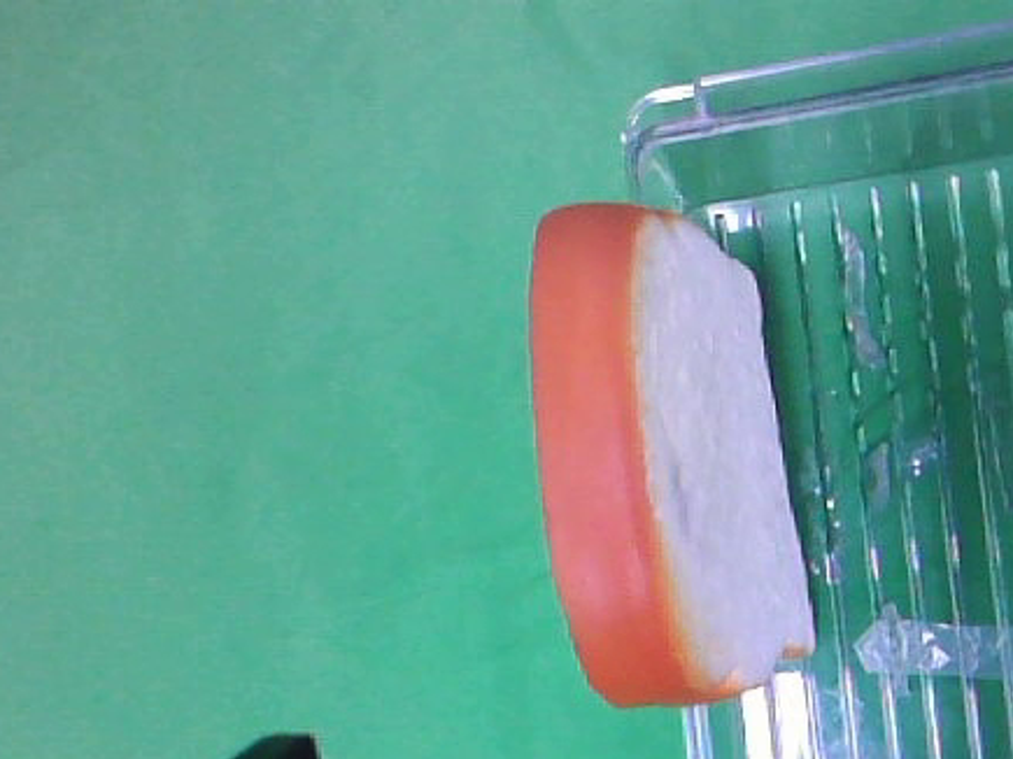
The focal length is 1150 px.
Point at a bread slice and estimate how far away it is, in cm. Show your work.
Position in the image: (674, 545)
Opposite edges: (618, 206), (700, 702)
Size in the image = √((700 - 618)² + (702 - 206)²) = 503 px
Actual size ≈ 9.4 cm
Depth = focal length · actual size / size in the image = 1150 · 9.4 / 503 = 21.5 cm
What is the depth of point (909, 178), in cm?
32.6
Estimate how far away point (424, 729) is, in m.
0.346
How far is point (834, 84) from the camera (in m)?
0.289
